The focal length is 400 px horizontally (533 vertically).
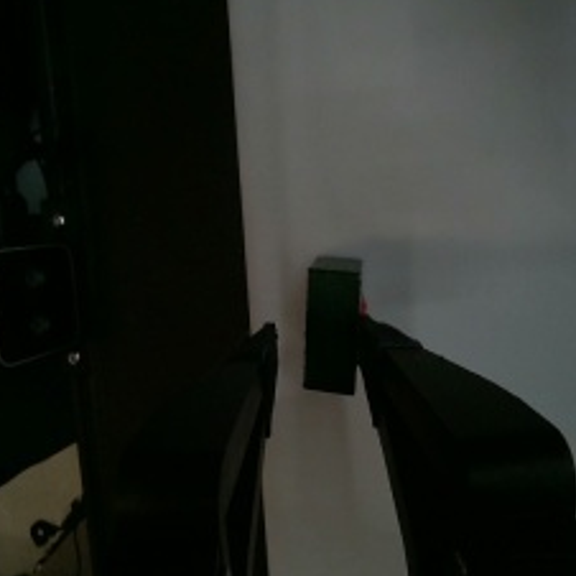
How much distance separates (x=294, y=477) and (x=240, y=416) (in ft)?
0.417

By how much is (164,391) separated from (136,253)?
0.186ft

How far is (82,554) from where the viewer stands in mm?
236

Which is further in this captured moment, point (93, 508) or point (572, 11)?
point (93, 508)

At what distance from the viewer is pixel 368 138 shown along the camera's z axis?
180 millimetres

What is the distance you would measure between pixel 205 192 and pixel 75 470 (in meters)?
0.145

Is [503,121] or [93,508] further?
[93,508]

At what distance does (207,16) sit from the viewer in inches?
7.33

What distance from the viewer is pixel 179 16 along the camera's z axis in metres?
0.189

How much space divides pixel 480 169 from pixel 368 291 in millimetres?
63

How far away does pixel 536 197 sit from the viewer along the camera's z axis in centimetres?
16.9

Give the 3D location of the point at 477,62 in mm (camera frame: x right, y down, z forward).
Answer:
(81, -72, 168)

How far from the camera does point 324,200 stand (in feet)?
0.613

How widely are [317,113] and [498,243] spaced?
0.092 m

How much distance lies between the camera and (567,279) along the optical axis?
0.170m

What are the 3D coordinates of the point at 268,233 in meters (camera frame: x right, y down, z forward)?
(-0.009, -0.020, 0.194)

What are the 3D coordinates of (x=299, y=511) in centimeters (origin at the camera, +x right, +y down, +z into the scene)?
(0.6, 8.8, 20.8)

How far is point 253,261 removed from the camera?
0.197 m

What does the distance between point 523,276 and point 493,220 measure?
0.076 feet

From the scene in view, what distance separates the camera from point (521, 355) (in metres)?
0.177
